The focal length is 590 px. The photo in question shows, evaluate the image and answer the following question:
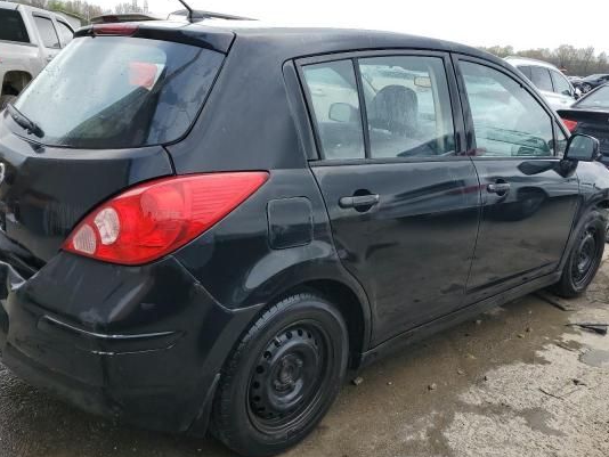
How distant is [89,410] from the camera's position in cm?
204

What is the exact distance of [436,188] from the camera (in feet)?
9.19

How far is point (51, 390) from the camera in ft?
6.82

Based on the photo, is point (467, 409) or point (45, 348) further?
point (467, 409)

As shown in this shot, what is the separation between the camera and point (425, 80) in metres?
2.93

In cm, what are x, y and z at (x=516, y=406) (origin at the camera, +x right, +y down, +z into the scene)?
(106, 89, 301)

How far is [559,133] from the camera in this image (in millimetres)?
3876

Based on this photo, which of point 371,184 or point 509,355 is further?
point 509,355

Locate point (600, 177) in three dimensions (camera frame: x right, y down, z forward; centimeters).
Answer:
(207, -36, 422)

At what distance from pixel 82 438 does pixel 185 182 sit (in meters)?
1.26

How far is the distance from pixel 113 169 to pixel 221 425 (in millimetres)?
1042

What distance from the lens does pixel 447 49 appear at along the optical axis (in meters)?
3.04

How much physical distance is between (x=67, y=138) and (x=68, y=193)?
30 cm

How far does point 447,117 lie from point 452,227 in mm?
554

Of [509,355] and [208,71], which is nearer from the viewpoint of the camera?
[208,71]

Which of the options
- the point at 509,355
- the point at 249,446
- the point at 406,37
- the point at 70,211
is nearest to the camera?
the point at 70,211

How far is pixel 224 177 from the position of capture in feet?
6.68

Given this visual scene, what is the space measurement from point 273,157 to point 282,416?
1087mm

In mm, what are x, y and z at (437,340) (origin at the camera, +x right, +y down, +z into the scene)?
(813, 685, 3660)

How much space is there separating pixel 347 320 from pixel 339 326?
134 mm

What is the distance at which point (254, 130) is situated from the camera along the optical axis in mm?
2154

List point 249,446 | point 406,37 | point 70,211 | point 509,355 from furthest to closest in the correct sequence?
point 509,355, point 406,37, point 249,446, point 70,211

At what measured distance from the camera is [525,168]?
11.2 feet
